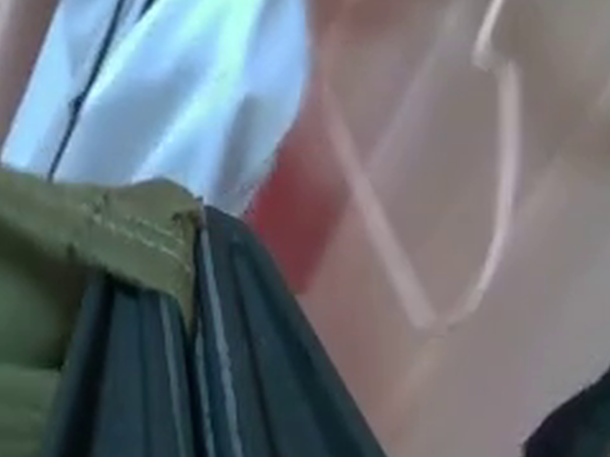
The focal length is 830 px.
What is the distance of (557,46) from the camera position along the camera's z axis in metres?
0.593

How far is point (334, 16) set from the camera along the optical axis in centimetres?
62.2

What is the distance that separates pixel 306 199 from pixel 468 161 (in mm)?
126

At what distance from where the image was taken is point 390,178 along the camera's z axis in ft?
2.143

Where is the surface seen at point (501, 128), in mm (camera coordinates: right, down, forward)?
(132, -69, 622)

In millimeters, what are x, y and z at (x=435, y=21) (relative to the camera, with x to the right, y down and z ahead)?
(86, -142, 611)

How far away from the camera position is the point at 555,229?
0.631m

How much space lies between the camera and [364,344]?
2.307ft

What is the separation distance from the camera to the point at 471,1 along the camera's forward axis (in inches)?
23.76

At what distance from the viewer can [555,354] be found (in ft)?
2.170

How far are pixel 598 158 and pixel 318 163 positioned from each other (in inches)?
7.54

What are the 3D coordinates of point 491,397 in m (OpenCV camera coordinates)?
(0.141, 0.133, 0.687)

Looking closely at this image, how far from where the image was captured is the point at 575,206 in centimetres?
62.2

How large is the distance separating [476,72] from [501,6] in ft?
0.150

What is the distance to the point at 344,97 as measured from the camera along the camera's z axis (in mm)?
641
